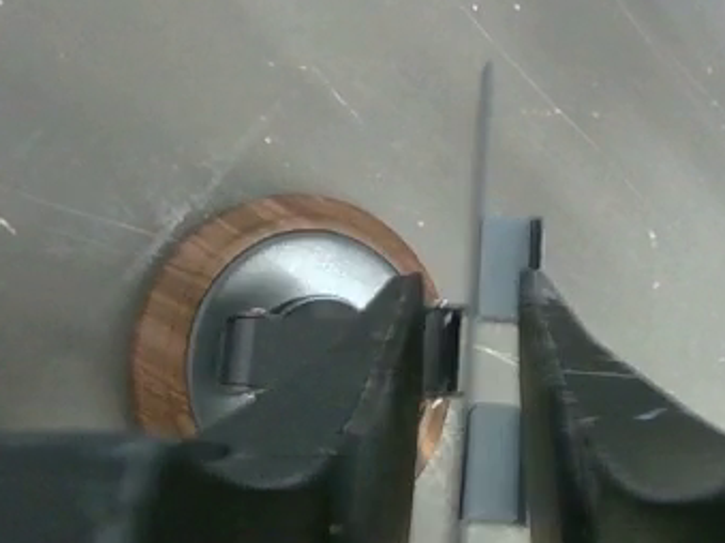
The spot at <118, 343> and the spot at <619, 204>: distance (mm)?
194 mm
The spot at <317, 512>: more than 120 mm from the lens or not? (yes/no)
no
The spot at <619, 204> is how far from the camera (mm)?
318 mm
Distance of the spot at <597, 315> from camera < 460 mm? (yes/no)
yes
Estimate the camera's range to the spot at <572, 338>. In mm, please.
109 mm
How far is it from the spot at <597, 315> over to the spot at <317, 512> (mm)?
252 mm
Distance of the spot at <287, 278> from the lens (mm)?
234 mm
